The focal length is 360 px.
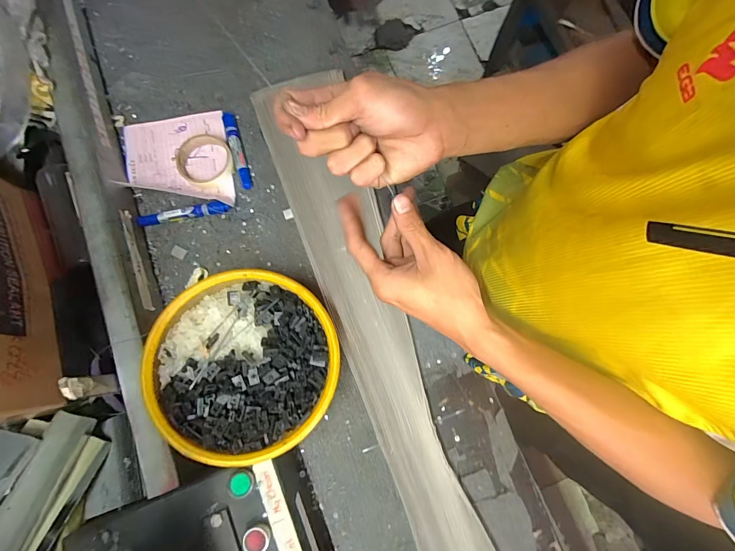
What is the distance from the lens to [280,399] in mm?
446

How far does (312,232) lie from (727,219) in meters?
0.457

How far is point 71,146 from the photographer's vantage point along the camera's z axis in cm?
49.3

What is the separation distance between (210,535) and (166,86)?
2.188 feet

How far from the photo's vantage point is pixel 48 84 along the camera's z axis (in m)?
0.498

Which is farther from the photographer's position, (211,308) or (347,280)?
(347,280)

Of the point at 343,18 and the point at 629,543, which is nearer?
the point at 629,543

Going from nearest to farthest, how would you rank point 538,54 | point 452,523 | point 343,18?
point 452,523, point 538,54, point 343,18

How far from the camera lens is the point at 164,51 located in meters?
0.618

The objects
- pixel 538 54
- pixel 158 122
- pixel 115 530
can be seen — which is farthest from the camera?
pixel 538 54

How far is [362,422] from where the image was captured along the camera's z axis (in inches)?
20.13

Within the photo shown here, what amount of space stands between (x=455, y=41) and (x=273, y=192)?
1.649 metres

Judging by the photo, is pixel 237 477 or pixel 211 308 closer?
pixel 237 477

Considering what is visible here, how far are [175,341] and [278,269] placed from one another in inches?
6.84

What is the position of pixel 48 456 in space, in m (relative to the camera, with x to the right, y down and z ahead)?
(-0.364, 0.207, 0.407)

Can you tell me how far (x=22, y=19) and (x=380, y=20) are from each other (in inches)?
64.46

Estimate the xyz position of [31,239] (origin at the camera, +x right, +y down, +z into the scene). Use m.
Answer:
(-0.435, -0.047, 0.463)

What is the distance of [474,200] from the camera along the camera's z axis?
21.23 inches

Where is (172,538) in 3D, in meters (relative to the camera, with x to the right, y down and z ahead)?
(-0.221, 0.299, 0.405)

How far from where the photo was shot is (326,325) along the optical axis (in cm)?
48.0

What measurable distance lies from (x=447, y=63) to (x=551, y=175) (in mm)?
1694

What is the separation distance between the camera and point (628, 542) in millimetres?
1258

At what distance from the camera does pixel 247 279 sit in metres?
0.479
